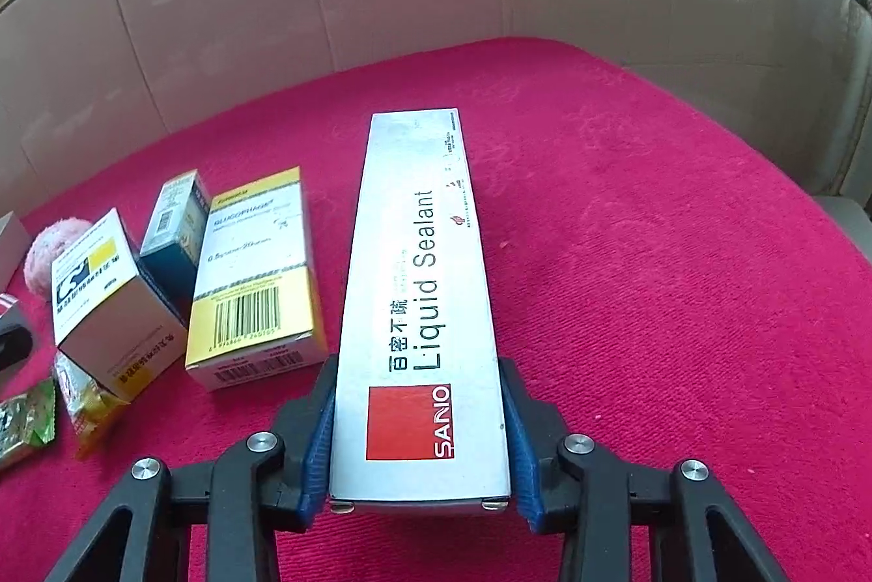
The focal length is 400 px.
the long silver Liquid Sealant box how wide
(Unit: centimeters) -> 4.0
